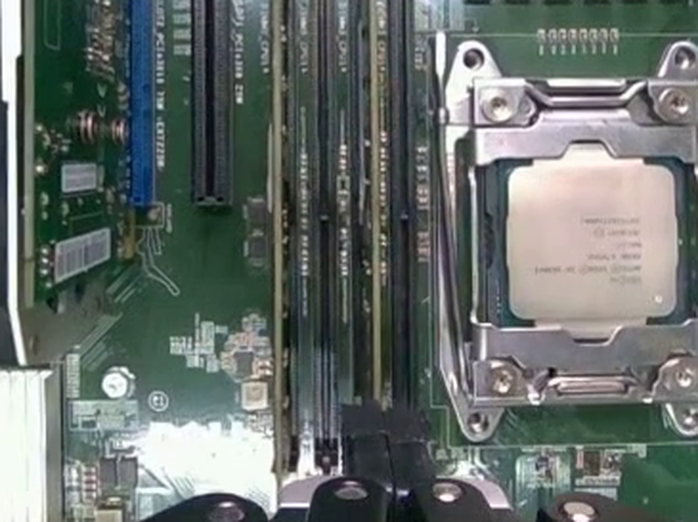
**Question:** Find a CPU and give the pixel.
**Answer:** [593, 241]

